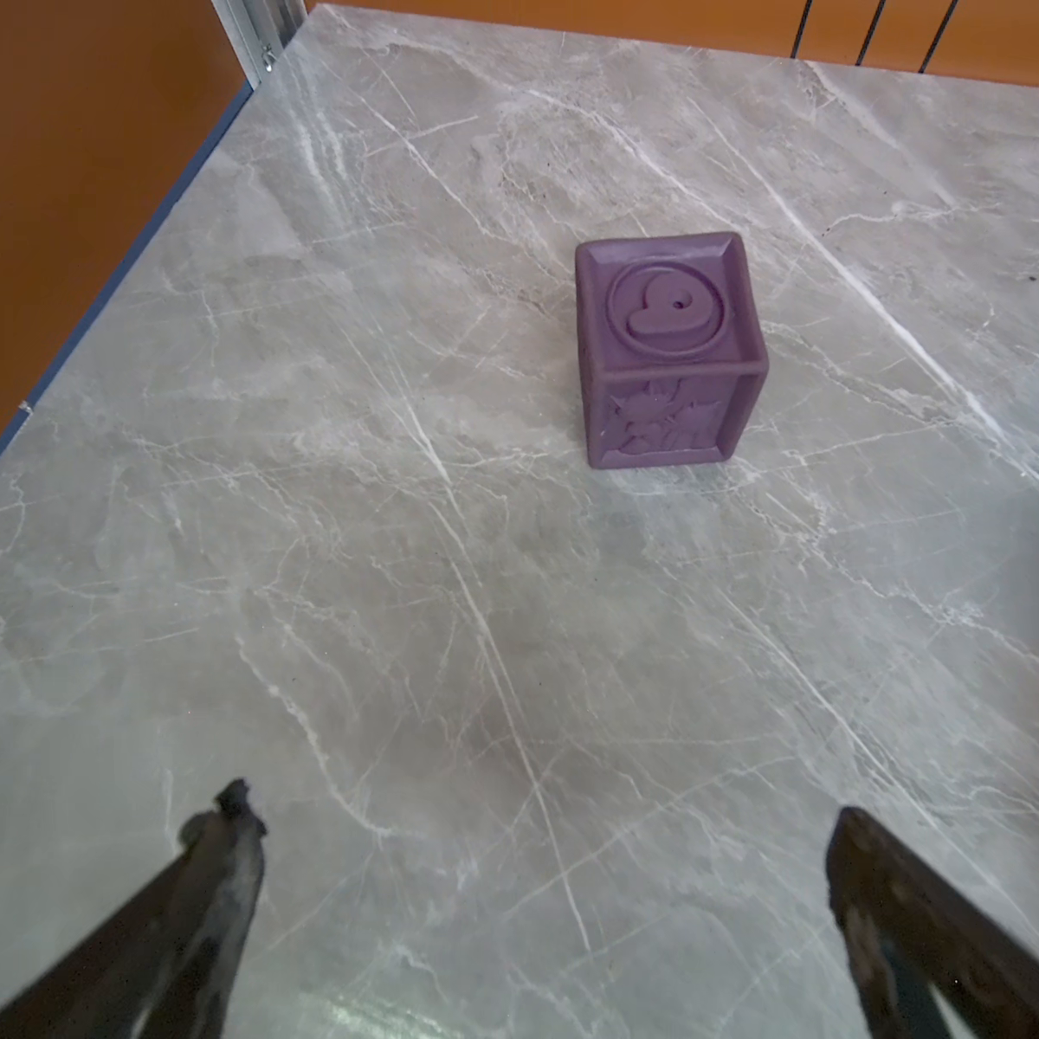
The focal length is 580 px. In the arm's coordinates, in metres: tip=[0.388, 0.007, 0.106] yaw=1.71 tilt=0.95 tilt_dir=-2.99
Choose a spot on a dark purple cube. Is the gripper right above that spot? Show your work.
Dark purple cube: pixel (674, 358)
Spot straight below the gripper: (557, 837)
Offset right in the image ≈ 0.039 m
Offset up in the image ≈ 0.124 m
Image right, in the arm's axes = (cos(yaw), sin(yaw)) = (cos(1.71), sin(1.71)) = (-0.139, 0.990)
Image up, in the arm's axes = (-sin(yaw), cos(yaw)) = (-0.990, -0.139)
Move = offset right × image right + offset up × image up = 0.039 × (-0.139, 0.990) + 0.124 × (-0.990, -0.139) = (-0.128, 0.021) m
New position = tip + move = (0.388, 0.007) + (-0.128, 0.021) = (0.260, 0.028) m
Distance to move = √((-0.128)² + 0.021²) = 0.130 m
Lined up (within 0.02 m)? 0.130 ≥ 0.02, so no
